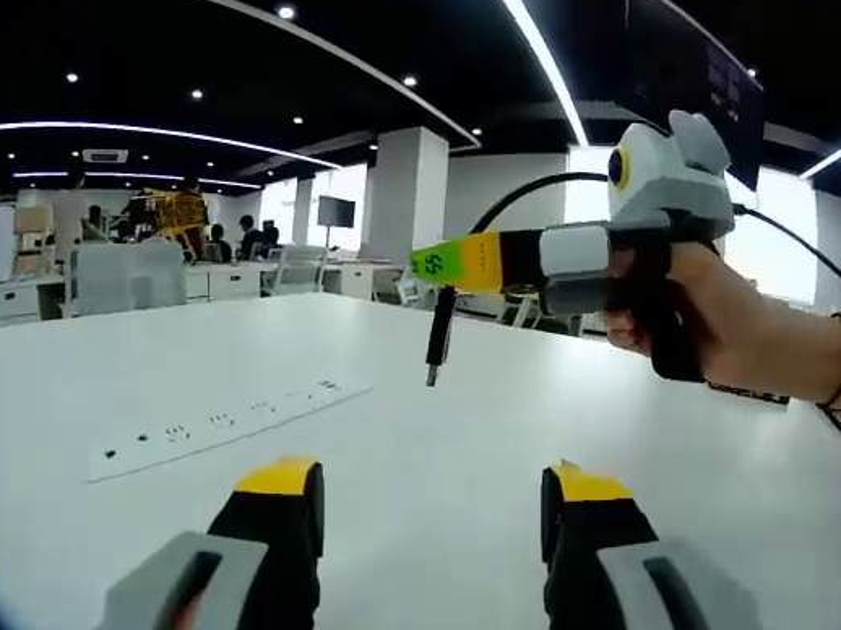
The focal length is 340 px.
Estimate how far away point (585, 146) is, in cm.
380.7
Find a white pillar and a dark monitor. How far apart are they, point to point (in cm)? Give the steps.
White pillar: pixel (408, 195), depth ≈ 409.4 cm
Dark monitor: pixel (336, 211), depth ≈ 398.0 cm
Offset in the image plane ≈ 89.3 cm
Depth offset = 409.4 - 398.0 = 11.4 cm
Distance = √(offset in the image plane² + depth offset²) = √(89.3² + 11.4²) = 90.0 cm
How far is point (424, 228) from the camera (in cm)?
425.6
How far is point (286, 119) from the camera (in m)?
4.089
